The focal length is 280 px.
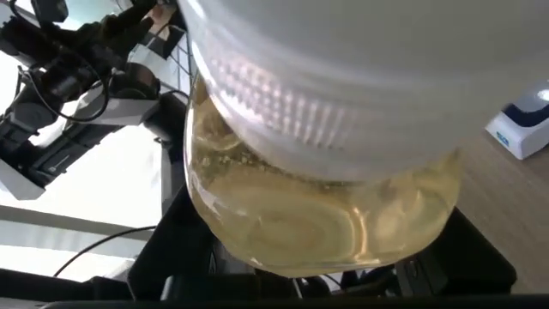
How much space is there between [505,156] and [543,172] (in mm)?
36

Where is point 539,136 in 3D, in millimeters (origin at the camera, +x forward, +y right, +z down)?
(268, 256, -17)

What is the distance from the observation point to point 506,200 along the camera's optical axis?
309mm

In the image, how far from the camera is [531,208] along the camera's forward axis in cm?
29.2

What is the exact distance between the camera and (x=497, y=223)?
0.306m

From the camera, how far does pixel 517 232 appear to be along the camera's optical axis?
0.292 m

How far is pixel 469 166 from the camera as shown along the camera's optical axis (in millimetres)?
346

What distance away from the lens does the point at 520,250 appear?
11.22 inches

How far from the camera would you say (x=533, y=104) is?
0.276m

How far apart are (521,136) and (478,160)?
2.94 inches

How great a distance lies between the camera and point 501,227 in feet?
0.992

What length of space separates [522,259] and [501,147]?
12.7 centimetres

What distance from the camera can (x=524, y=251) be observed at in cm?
28.3

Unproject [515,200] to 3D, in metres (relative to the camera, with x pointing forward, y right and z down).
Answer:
(0.303, 0.264, 0.051)

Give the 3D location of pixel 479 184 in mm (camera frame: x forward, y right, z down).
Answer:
(332, 246, 36)
